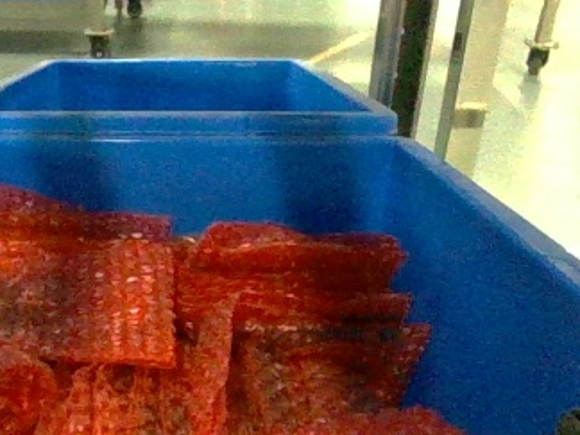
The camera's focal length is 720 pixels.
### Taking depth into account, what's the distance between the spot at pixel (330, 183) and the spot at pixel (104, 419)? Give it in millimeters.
approx. 290 mm

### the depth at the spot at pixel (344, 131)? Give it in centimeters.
approx. 56.1 cm

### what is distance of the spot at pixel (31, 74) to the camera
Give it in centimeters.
approx. 79.8 cm

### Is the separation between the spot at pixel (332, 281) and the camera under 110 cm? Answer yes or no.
yes

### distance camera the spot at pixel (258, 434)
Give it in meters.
approx. 0.340 m

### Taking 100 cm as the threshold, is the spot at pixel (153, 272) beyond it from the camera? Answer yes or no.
no

